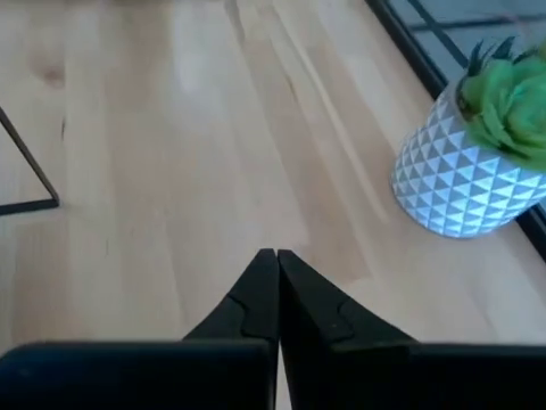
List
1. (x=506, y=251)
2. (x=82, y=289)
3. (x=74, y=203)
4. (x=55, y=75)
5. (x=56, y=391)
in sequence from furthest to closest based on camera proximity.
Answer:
(x=55, y=75) > (x=506, y=251) > (x=74, y=203) > (x=82, y=289) > (x=56, y=391)

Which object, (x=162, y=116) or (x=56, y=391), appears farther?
(x=162, y=116)

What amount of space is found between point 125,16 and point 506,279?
0.59 meters

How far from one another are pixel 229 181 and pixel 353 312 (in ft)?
1.13

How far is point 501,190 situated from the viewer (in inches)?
12.98

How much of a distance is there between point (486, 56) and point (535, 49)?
3.4 cm

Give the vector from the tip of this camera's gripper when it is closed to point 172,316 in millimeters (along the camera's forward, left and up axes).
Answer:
(214, 92, -81)

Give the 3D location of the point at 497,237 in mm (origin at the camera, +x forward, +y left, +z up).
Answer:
(422, -245, -35)

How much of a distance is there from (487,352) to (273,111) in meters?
0.45

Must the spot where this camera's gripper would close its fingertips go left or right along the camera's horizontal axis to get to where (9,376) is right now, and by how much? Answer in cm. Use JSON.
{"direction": "left", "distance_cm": 2.7}

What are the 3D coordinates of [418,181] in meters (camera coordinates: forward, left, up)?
(0.384, -0.145, 0.024)

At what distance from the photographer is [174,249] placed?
0.35 m

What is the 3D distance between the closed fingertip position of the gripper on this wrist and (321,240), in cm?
28.1

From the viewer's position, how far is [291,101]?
482 mm

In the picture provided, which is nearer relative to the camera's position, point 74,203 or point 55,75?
point 74,203

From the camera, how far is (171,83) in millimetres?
467

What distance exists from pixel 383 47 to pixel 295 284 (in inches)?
22.67

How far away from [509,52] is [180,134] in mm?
326

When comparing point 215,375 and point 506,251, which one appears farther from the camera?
point 506,251

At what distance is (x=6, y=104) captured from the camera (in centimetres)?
41.0

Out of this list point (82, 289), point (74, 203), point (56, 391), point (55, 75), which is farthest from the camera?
point (55, 75)

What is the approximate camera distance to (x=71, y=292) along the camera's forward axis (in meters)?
0.32

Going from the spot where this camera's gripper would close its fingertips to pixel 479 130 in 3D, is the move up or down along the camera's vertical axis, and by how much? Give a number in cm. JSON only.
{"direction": "up", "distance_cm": 7.6}

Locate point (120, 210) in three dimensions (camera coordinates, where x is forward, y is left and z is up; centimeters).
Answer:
(36.6, 15.7, -0.5)

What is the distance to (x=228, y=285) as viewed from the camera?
34.6cm

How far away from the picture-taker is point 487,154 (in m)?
0.31

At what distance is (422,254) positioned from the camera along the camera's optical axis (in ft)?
1.30
